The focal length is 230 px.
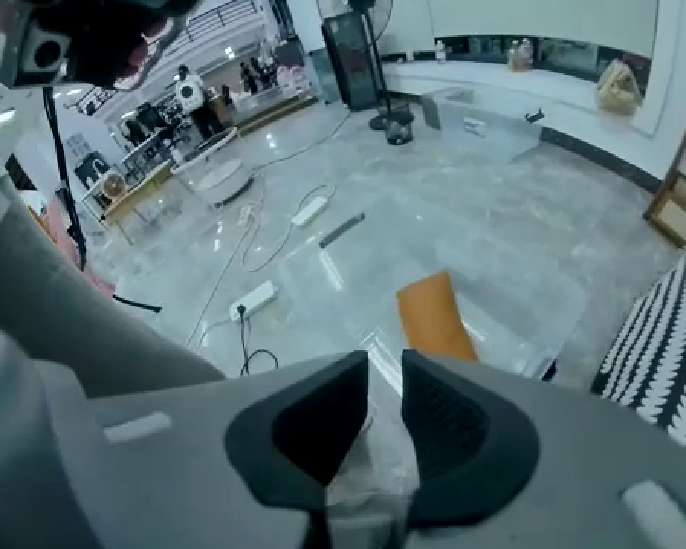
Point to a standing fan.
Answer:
(356, 6)

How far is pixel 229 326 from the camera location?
39.62 inches

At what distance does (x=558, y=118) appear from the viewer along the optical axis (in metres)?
0.778

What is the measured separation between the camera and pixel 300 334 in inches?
33.68

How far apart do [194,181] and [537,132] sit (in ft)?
8.203

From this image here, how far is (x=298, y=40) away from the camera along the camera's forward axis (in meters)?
3.323

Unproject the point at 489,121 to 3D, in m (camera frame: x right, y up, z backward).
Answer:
(0.761, 0.794, -0.902)

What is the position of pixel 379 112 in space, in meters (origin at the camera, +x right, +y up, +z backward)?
(0.332, 1.624, -1.966)

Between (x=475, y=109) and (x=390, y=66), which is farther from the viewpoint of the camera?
(x=390, y=66)

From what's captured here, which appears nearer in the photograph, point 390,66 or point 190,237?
point 190,237

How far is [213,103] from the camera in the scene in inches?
120.88

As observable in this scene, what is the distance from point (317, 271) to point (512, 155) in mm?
1209

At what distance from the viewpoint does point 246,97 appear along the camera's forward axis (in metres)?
4.640

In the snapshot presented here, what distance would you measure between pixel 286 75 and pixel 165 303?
4069 mm

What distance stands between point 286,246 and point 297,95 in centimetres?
375.3

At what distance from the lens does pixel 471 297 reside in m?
0.674

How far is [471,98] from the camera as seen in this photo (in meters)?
1.241

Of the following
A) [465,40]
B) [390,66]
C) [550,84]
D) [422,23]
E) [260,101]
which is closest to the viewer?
[550,84]
